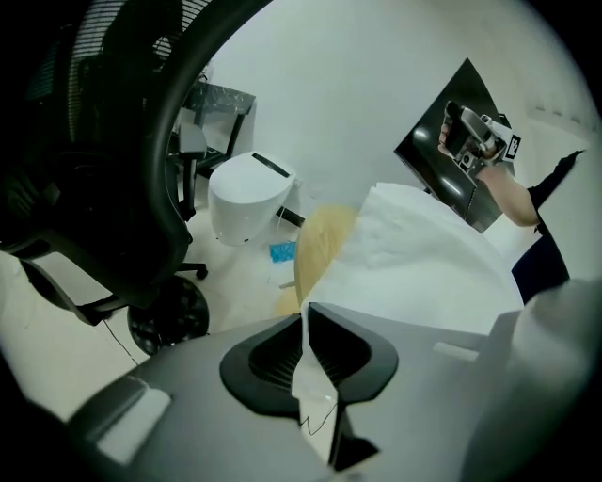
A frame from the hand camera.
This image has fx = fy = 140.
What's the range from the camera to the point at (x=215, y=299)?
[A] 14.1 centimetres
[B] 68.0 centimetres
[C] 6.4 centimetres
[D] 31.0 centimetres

[B]

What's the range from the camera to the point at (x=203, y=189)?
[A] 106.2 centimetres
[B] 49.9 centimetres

[A]

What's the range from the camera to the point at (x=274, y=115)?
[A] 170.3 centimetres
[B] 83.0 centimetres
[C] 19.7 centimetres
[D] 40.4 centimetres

[B]

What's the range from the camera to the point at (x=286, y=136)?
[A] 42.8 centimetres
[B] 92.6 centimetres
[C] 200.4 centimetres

[B]

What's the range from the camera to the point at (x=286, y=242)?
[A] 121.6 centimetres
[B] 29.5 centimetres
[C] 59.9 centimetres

[A]

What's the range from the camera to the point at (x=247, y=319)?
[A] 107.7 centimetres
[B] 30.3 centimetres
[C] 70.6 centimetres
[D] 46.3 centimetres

[C]

